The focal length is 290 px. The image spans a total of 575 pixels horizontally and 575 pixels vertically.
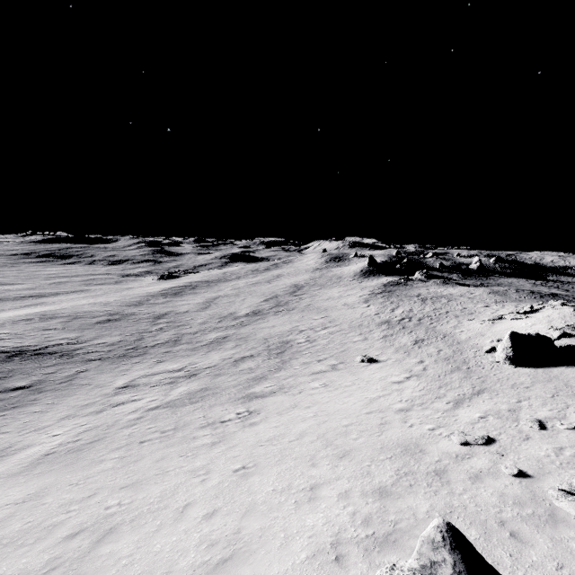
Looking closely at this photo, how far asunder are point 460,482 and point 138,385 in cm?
2337

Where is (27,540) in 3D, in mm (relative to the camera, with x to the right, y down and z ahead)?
(-7944, 7725, 8781)

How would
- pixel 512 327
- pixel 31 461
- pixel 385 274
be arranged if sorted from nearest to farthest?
pixel 31 461 < pixel 512 327 < pixel 385 274

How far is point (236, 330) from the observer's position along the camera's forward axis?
3991cm

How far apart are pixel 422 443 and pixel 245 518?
736 centimetres

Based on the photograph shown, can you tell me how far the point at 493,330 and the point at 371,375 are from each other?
44.9 feet

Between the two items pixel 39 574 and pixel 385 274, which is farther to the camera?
pixel 385 274

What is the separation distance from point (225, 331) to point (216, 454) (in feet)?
91.0

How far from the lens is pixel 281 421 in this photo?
1527cm

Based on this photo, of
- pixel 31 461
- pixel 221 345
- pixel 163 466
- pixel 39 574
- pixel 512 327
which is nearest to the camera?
pixel 39 574

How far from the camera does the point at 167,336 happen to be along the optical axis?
1486 inches

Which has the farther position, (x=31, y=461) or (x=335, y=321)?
(x=335, y=321)

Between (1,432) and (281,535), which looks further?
(1,432)

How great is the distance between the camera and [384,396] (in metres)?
17.3

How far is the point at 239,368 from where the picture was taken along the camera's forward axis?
2708 centimetres

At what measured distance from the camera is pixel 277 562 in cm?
678

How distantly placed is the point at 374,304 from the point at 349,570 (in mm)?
41761

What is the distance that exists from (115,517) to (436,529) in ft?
33.1

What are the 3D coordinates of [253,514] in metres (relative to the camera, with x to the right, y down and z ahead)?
(-1.01, 6.78, 8.59)

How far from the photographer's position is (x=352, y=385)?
65.2 ft

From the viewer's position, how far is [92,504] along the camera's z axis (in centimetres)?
1017

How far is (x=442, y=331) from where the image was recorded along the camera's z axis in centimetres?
2933

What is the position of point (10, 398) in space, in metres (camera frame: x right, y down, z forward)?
(-20.89, 8.36, 21.67)
